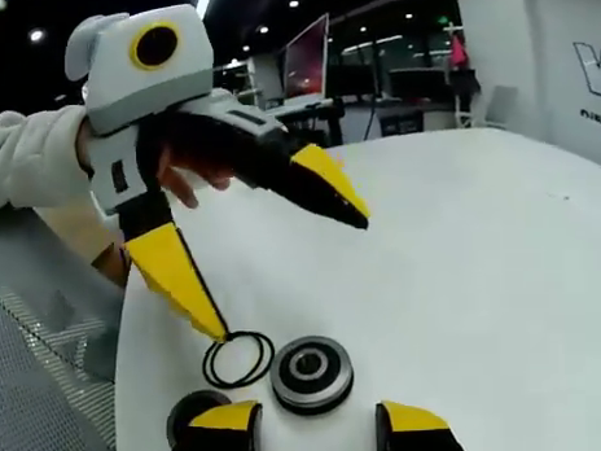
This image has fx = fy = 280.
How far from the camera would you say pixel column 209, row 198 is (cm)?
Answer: 45.5 cm.
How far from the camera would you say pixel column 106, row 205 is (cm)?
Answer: 10.3 cm.
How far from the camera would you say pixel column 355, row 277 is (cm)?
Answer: 20.7 cm.
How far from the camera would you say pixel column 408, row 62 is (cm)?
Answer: 277.6 cm.
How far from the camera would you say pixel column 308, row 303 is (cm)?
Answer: 19.0 cm.
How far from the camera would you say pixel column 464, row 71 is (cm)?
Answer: 174.9 cm.
